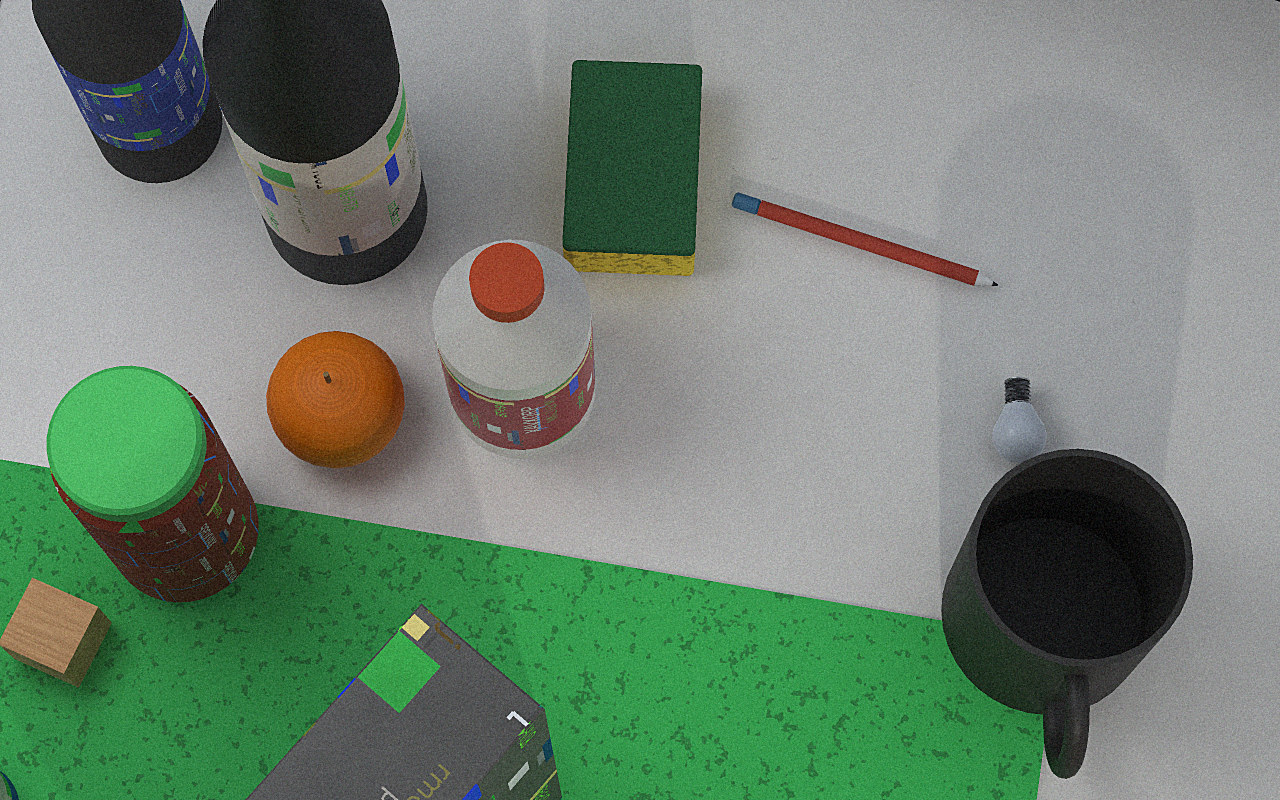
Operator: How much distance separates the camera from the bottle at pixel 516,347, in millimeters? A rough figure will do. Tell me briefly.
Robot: The camera is 1114 millimetres from the bottle at pixel 516,347.
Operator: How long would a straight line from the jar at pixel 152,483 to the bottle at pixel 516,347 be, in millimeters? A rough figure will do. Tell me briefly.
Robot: Straight line: 158 millimetres.
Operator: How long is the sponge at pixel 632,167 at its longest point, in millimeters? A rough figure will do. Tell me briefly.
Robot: It's 98 millimetres long.
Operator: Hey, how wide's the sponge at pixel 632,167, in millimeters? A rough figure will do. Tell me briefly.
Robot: Maybe 59 millimetres.
